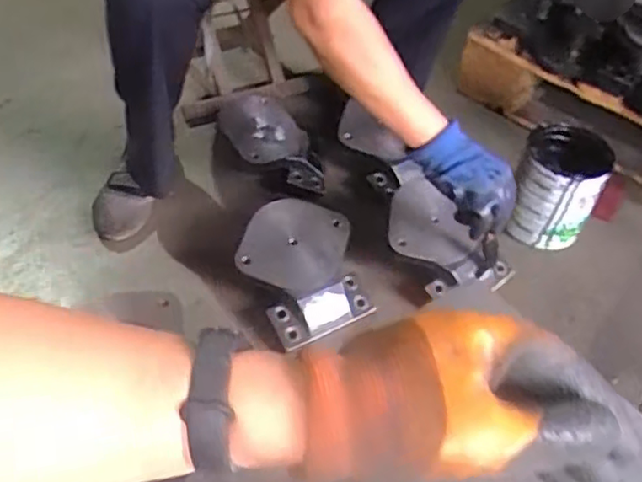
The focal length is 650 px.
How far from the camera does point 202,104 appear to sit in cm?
119.9

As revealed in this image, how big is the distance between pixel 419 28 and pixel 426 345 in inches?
33.11

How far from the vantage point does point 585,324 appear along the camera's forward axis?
948 millimetres

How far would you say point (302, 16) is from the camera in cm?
70.7

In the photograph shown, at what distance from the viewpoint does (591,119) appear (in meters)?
1.163

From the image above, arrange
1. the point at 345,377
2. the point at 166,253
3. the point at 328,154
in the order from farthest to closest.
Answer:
the point at 328,154, the point at 166,253, the point at 345,377

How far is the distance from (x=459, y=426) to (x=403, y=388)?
0.026 m

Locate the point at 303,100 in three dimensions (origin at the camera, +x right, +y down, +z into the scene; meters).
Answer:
(-0.033, -0.271, 1.264)

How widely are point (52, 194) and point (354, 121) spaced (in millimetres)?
502

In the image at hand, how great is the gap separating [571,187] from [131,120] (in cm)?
64.8

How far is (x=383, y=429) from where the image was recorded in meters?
0.260

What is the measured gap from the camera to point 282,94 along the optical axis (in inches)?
49.02

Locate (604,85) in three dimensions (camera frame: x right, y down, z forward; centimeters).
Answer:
(47.0, -25.8, 108.4)

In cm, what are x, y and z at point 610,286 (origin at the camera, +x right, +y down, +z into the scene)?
(44.0, 6.8, 99.3)

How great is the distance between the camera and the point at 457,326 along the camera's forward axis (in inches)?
10.99

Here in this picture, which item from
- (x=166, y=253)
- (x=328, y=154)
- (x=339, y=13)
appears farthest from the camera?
(x=328, y=154)

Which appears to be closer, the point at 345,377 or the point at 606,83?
the point at 345,377

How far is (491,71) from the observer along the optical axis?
1225 mm

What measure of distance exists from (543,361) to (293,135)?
832 mm

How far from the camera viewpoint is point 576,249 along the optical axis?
1031mm

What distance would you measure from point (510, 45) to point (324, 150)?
38.7cm

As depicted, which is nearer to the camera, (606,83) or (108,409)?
(108,409)

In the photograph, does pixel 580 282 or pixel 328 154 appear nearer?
pixel 580 282
